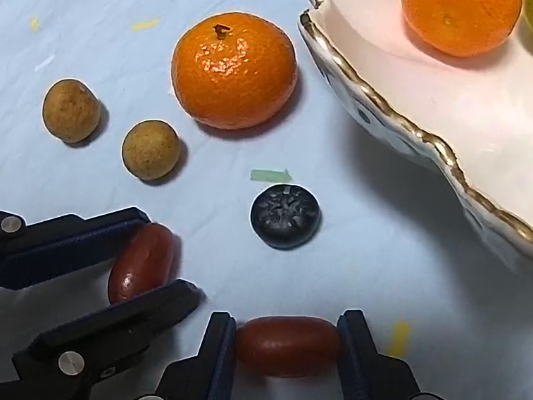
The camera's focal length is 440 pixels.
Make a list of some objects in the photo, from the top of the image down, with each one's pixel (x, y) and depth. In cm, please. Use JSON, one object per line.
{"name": "orange tangerine", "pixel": [232, 70], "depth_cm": 14.0}
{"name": "small brown longan", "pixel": [71, 113], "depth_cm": 16.1}
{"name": "small brown longan", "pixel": [152, 148], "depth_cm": 14.8}
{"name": "blueberry", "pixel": [284, 216], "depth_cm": 13.5}

